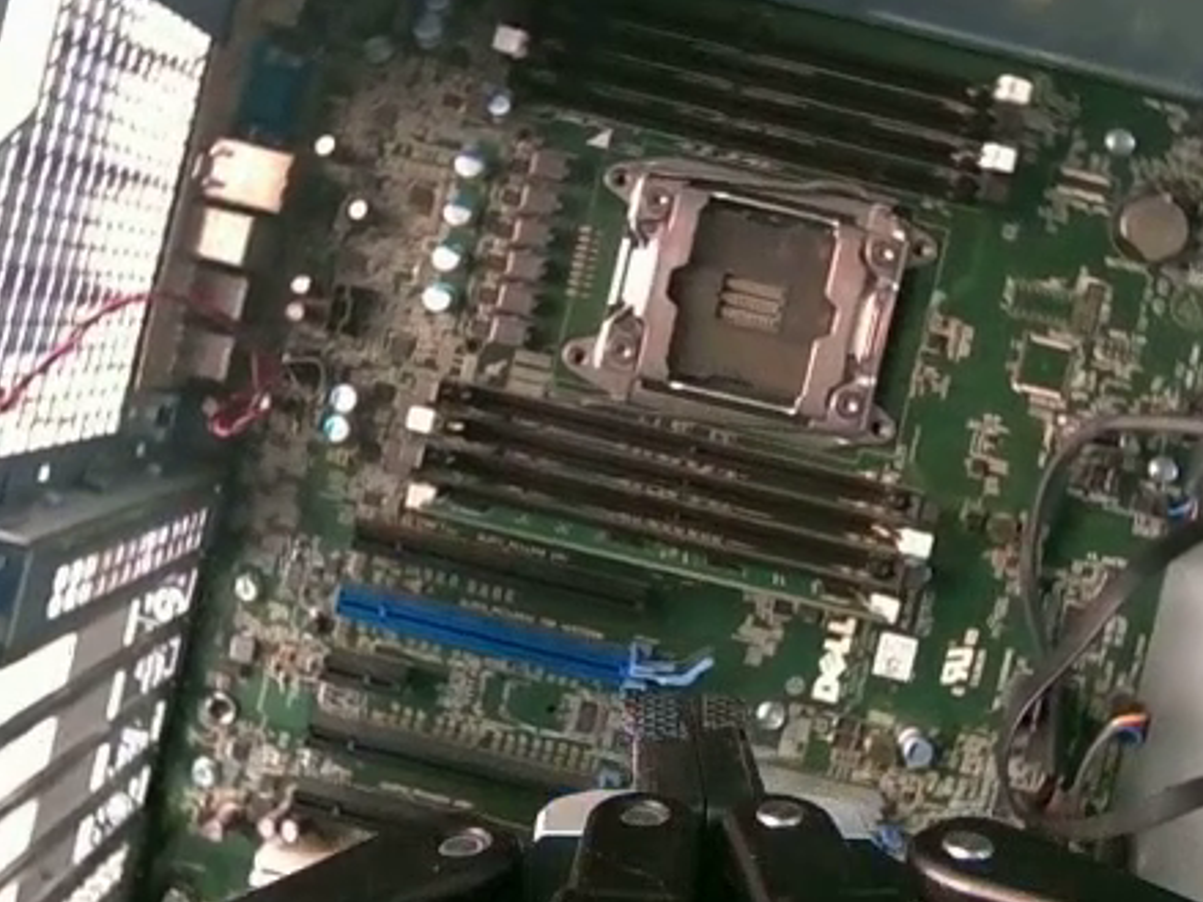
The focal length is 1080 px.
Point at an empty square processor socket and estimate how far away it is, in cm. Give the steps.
Position in the image: (746, 294)
Edges: (614, 274), (889, 322)
Apparent size = sqrt((889 - 614)^2 + (322 - 274)^2) = 279 px
Real size ≈ 8.4 cm
Distance = focal length * real size / apparent size = 1080 * 8.4 / 279 = 32.5 cm
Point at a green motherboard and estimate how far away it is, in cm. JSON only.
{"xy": [1050, 335], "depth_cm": 33.0}
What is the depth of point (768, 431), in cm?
32.8
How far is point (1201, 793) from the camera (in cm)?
30.3
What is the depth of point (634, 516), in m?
0.33
